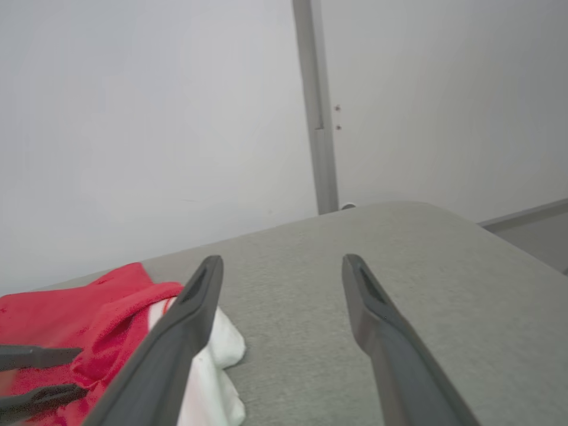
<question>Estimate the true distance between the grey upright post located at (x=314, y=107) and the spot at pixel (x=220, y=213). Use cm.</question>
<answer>26.7</answer>
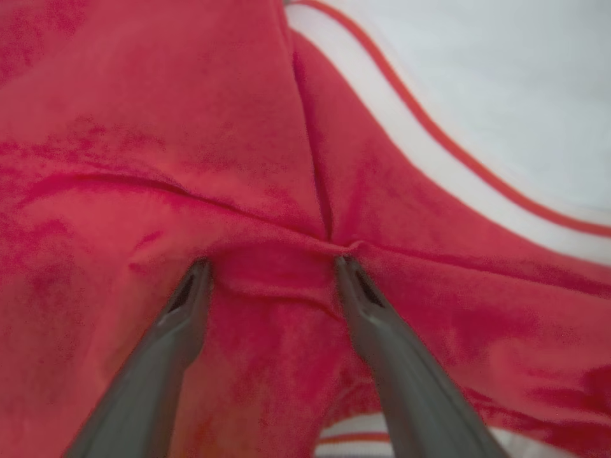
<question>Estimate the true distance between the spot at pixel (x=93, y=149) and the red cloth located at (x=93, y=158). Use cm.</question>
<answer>0.3</answer>
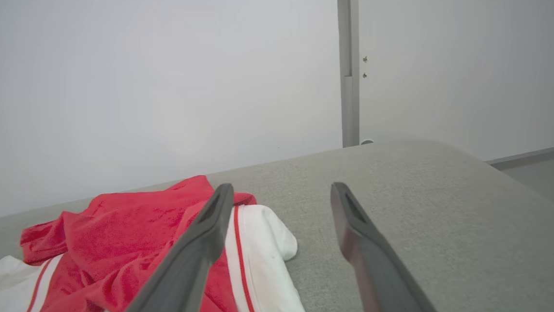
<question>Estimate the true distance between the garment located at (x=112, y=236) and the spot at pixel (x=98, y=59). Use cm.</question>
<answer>35.7</answer>
